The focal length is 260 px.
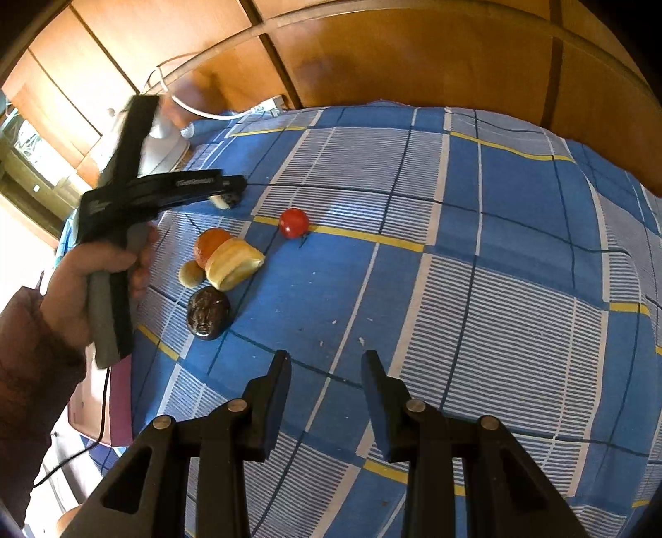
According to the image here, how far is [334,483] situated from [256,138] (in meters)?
0.406

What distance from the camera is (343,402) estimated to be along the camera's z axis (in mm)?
154

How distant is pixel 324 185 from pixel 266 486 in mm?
264

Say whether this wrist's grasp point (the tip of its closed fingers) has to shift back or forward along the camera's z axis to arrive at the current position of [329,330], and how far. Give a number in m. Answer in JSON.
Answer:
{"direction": "forward", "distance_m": 0.047}

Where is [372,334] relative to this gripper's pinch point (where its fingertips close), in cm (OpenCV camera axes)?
(3.1, -0.6, 3.8)

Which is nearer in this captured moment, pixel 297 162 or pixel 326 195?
pixel 326 195

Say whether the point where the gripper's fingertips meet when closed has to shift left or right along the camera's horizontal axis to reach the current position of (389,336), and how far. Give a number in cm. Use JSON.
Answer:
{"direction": "right", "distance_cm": 4.1}

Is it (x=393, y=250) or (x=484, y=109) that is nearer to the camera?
(x=393, y=250)

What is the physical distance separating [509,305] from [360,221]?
5.32 inches

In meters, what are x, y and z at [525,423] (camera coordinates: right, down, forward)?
(0.129, 0.088, 0.109)

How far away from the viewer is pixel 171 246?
269mm

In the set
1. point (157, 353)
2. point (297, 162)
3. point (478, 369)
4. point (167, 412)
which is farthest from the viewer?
point (297, 162)

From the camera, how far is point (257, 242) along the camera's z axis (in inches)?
9.03

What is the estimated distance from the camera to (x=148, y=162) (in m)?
0.302

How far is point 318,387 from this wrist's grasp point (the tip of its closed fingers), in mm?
45

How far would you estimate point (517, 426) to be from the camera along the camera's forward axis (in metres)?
0.111

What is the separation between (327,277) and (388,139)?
0.172 m

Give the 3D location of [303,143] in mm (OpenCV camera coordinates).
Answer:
(-27, -178, 275)

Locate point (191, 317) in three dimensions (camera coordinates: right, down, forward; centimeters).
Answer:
(-11.0, 2.3, 18.8)

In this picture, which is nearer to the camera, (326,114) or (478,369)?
(478,369)

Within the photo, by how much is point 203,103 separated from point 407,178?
0.448m

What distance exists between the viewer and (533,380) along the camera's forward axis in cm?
11.9

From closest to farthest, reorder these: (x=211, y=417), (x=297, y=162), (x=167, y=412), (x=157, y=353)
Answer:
(x=211, y=417), (x=167, y=412), (x=157, y=353), (x=297, y=162)

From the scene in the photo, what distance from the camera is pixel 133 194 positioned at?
12.3 centimetres

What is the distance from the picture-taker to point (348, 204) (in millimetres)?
214

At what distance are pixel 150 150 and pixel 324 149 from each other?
0.952 feet

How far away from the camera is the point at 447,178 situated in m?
0.196
